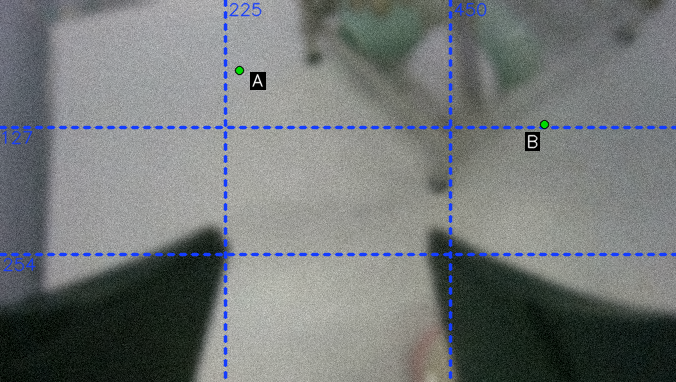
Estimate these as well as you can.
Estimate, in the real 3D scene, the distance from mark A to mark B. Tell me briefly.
Roughly 434 mm.

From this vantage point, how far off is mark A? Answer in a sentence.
The camera is 508 mm from mark A.

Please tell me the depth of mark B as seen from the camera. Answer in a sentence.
I'd estimate 461 mm.

